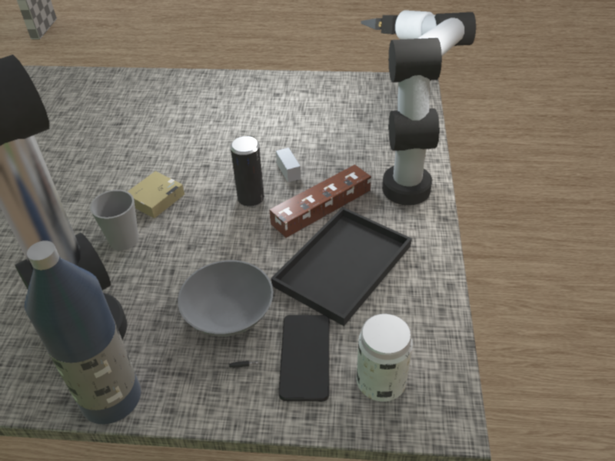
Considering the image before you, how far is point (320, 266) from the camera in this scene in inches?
42.06

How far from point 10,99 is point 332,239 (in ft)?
1.990

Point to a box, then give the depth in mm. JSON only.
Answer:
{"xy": [156, 194], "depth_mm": 1182}

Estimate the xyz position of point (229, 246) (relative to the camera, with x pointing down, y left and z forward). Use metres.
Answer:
(0.029, 0.142, 1.114)

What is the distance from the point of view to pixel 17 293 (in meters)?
1.047

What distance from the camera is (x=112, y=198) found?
1.102 metres

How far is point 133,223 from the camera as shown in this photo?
1088mm

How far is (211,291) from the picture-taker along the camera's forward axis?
40.32 inches

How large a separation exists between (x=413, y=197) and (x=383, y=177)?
0.236 ft

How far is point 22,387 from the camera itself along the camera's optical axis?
914mm

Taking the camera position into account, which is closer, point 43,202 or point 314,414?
point 43,202

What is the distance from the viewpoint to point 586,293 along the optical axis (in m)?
2.074

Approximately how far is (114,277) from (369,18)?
9.634 ft

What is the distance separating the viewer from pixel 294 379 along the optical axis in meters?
0.902

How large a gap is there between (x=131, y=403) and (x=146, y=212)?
419 millimetres

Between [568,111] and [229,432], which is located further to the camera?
[568,111]

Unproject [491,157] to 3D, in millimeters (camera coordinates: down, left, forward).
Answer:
(-314, -789, 2619)

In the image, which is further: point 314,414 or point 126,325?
point 126,325
